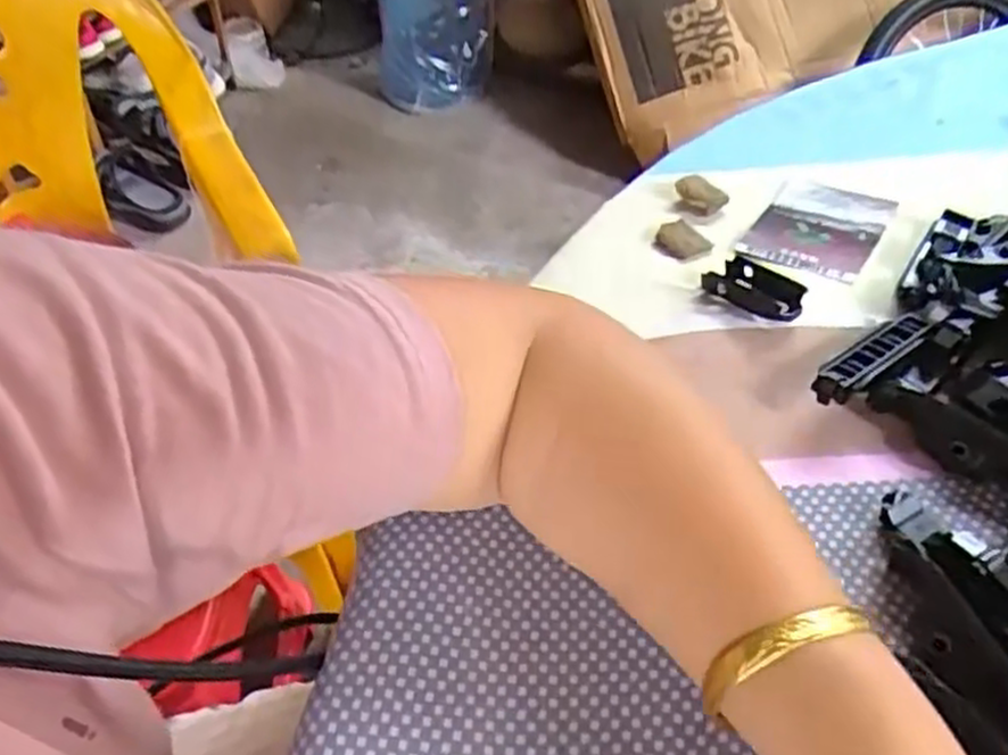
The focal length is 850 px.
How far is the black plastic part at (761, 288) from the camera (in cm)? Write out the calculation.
Edges: (704, 273), (798, 316)
Physical span ≈ 4.8 cm
Apparent span = √((798 − 704)² + (316 − 273)²) = 103 px
Depth = focal length × physical span / apparent span = 850 × 4.8 / 103 = 39.6 cm
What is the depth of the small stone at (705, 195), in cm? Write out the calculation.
Edges: (676, 180), (720, 210)
Physical span ≈ 2.9 cm
Apparent span = √((720 − 676)² + (210 − 180)²) = 53 px
Depth = focal length × physical span / apparent span = 850 × 2.9 / 53 = 46.5 cm
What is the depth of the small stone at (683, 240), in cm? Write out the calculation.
Edges: (661, 225), (700, 256)
Physical span ≈ 2.6 cm
Apparent span = √((700 − 661)² + (256 − 225)²) = 50 px
Depth = focal length × physical span / apparent span = 850 × 2.6 / 50 = 44.2 cm
